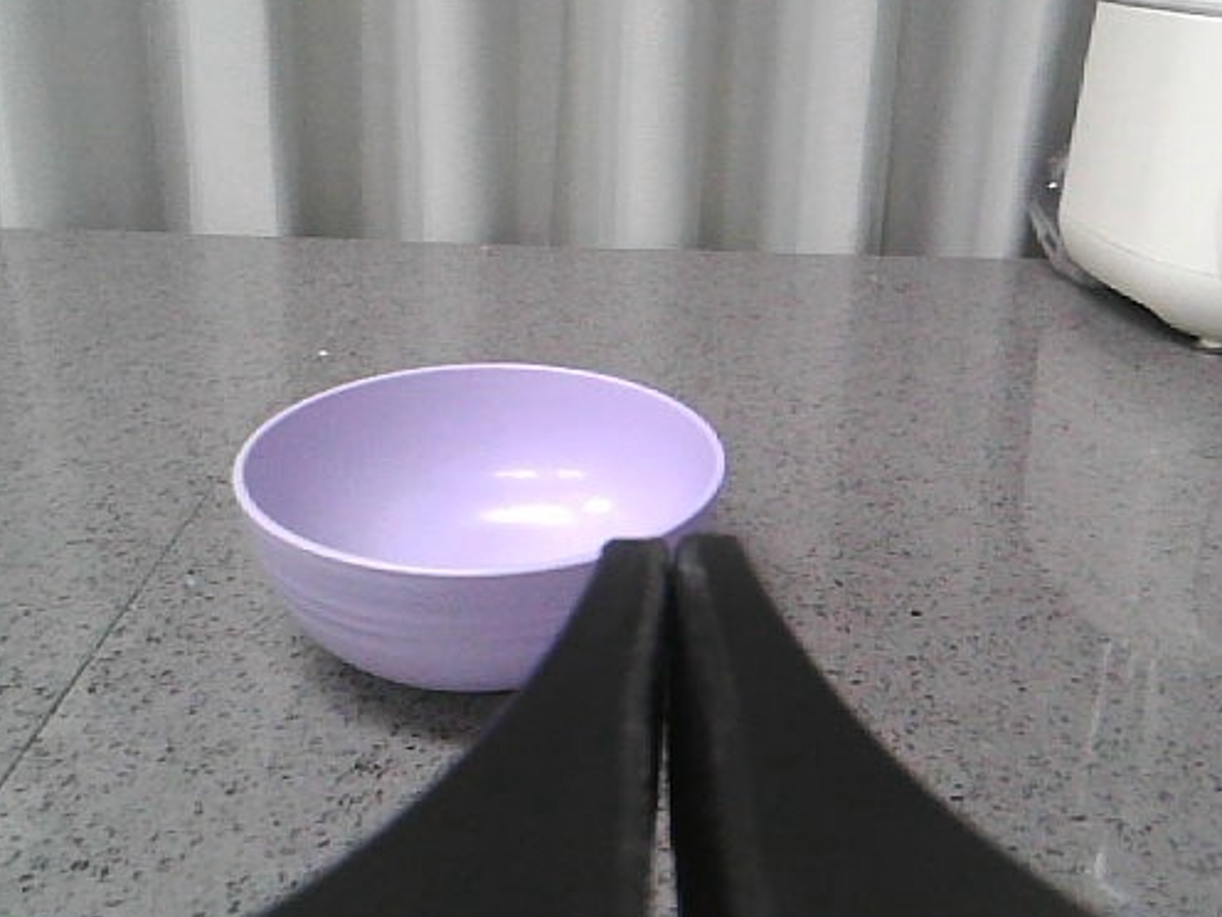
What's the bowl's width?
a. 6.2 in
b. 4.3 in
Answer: b
